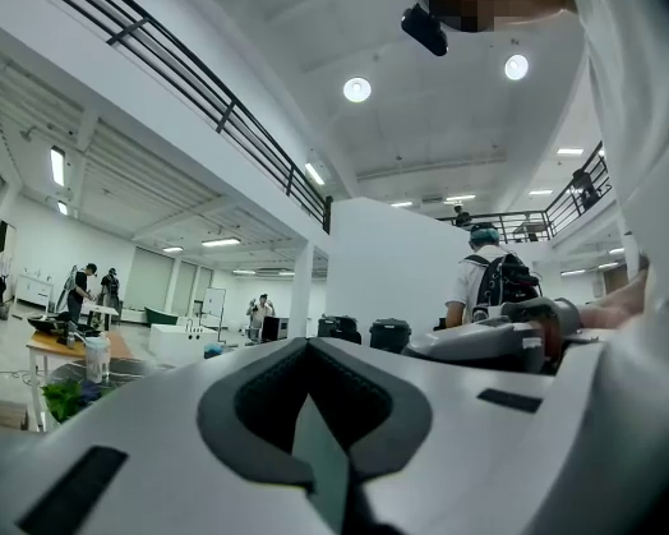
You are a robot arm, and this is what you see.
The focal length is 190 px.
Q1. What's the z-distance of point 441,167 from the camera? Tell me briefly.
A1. Point 441,167 sits about 19.9 feet away.

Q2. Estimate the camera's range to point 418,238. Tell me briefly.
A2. It's 12.8 feet away.

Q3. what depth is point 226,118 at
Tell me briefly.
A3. 5.7 feet.

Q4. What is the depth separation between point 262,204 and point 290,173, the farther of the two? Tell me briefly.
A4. 2.9 feet, approximately.

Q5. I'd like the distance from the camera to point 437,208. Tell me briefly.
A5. Around 25.6 feet.

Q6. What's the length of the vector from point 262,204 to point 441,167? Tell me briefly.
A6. It's about 21.9 feet.

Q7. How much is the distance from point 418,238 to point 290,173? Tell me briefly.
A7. That's roughly 9.4 feet.

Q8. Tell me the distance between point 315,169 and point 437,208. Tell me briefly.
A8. 18.0 feet

